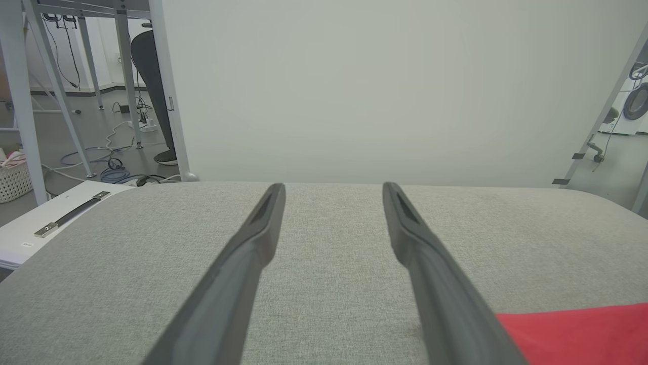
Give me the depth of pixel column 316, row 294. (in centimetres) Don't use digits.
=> Twenty-six centimetres.
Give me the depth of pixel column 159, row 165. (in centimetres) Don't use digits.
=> One hundred twenty-six centimetres.
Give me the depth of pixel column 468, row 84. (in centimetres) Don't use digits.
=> Sixty-two centimetres.
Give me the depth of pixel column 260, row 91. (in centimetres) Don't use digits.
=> Sixty-one centimetres.
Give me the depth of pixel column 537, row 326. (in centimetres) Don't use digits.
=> Twenty-four centimetres.
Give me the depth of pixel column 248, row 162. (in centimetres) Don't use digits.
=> Seventy-one centimetres.
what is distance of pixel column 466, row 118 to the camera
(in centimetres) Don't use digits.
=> Sixty-seven centimetres.
